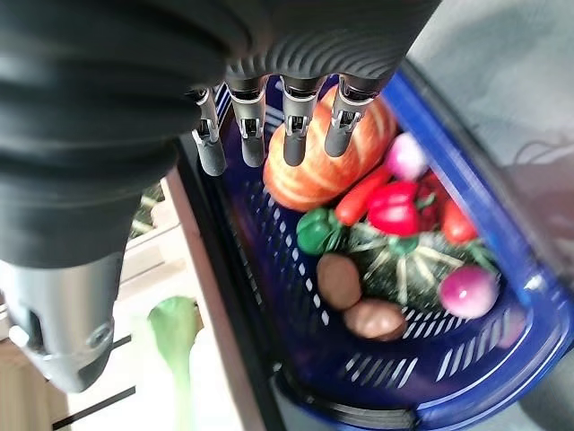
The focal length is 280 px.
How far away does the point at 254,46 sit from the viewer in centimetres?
6.4

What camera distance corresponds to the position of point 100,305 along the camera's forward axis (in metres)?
0.063

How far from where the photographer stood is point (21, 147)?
0.041 m

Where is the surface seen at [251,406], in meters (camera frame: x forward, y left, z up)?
(0.301, 0.022, -0.185)

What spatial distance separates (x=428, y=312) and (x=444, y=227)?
13.7cm

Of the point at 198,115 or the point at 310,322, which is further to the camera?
the point at 310,322

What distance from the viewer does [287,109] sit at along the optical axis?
0.495ft

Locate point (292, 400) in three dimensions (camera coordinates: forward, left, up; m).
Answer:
(0.340, -0.024, -0.203)

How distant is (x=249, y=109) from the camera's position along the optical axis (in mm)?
137

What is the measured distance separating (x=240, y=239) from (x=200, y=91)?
363 millimetres

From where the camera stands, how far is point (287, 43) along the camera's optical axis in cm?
6.9

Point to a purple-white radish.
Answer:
(466,291)

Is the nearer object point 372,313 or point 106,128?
point 106,128

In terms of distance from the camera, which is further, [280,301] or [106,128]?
[280,301]

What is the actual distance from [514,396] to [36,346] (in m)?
0.332

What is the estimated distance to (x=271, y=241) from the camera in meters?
0.466

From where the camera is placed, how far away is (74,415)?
1.531 ft

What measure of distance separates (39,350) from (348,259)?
45.4 centimetres
